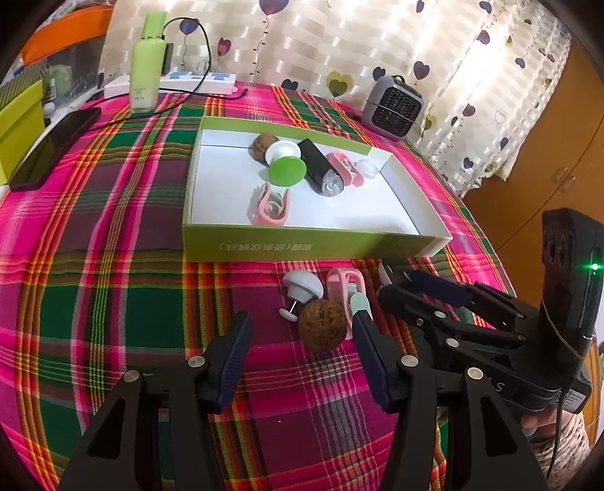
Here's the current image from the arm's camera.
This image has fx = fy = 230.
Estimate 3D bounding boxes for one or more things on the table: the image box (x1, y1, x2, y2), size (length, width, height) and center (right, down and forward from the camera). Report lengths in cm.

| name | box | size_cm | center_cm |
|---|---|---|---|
| white mushroom-shaped pin | [279, 270, 324, 322] | [2.5, 2.2, 2.2] | [-0.1, 3.1, 13.6] |

